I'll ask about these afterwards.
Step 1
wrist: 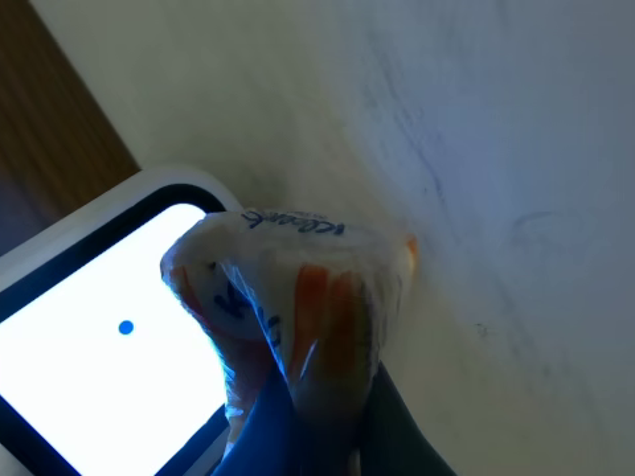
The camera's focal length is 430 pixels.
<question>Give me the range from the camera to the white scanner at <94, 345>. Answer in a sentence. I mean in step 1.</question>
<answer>The estimated depth of the white scanner at <94, 345> from the camera is 11.9 centimetres.</answer>
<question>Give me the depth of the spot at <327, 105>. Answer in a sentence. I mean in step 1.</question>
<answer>The spot at <327, 105> appears at a camera distance of 16.0 centimetres.</answer>
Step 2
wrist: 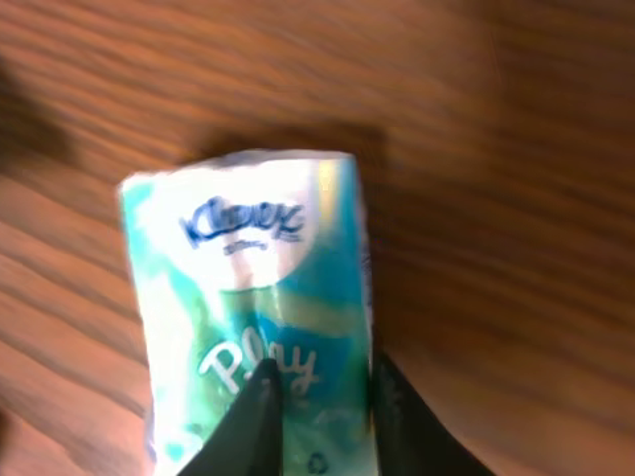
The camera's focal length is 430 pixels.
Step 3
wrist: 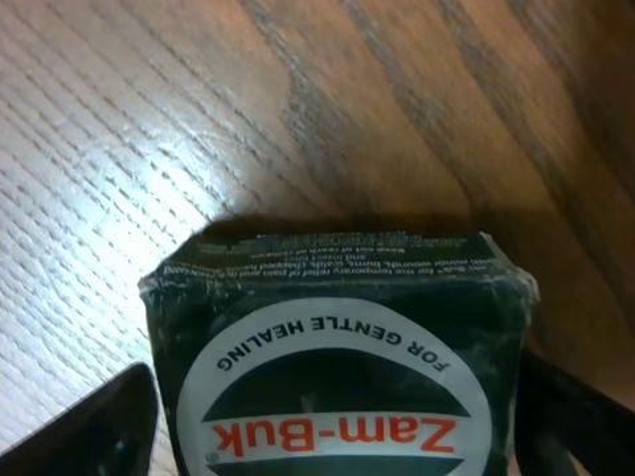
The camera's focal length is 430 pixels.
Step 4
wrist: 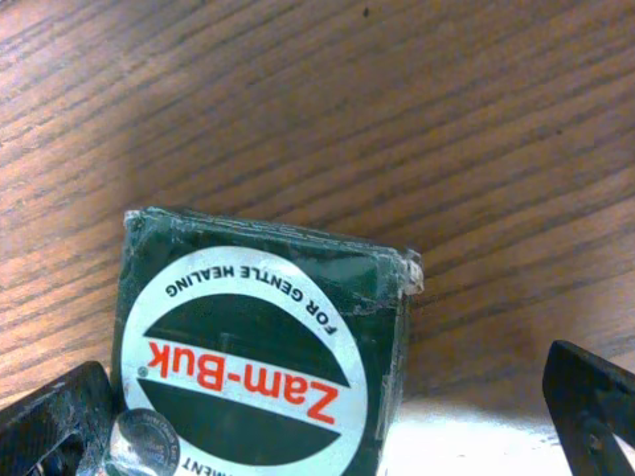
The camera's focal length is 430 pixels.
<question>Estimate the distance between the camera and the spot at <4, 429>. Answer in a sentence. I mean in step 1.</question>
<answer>The camera sees the spot at <4, 429> at a depth of 10.5 centimetres.</answer>
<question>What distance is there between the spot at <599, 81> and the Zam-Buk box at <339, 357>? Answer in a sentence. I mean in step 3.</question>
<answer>Going straight from the spot at <599, 81> to the Zam-Buk box at <339, 357> covers 6.8 centimetres.</answer>
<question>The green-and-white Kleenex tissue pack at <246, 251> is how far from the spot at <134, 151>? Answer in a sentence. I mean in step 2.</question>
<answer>The spot at <134, 151> and the green-and-white Kleenex tissue pack at <246, 251> are 5.7 centimetres apart.</answer>
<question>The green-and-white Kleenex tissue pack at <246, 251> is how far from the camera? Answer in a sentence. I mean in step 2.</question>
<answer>The picture puts the green-and-white Kleenex tissue pack at <246, 251> at a depth of 9.0 centimetres.</answer>
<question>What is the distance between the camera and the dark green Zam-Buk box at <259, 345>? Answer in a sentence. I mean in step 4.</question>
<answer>The dark green Zam-Buk box at <259, 345> is at a depth of 8.6 centimetres.</answer>
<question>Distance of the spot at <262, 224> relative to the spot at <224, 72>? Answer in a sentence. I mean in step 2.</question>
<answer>Taking depth into account, the spot at <224, 72> and the spot at <262, 224> are 5.4 centimetres apart.</answer>
